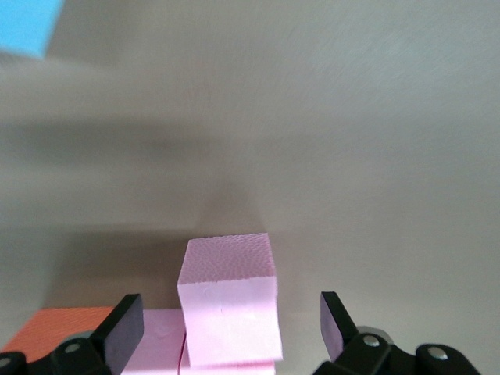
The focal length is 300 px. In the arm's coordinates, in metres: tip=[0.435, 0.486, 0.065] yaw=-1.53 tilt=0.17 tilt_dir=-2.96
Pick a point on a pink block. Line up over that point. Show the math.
Pink block: at (228, 284)
Where the gripper would land: (232, 290)
Gap right in the image ≈ -0.002 m
Gap up in the image ≈ 0.004 m
Image right, in the arm's axes = (cos(yaw), sin(yaw)) = (cos(-1.53), sin(-1.53)) = (0.041, -0.999)
Image up, in the arm's axes = (-sin(yaw), cos(yaw)) = (0.999, 0.041)
Move = gap right × image right + gap up × image up = -0.002 × (0.041, -0.999) + 0.004 × (0.999, 0.041) = (0.004, 0.002) m
New position = tip + move = (0.435, 0.486) + (0.004, 0.002) = (0.439, 0.488) m
Length of the move = √(0.004² + 0.002²) = 0.004 m
Lined up already (within 0.02 m)? 0.004 < 0.02, so yes
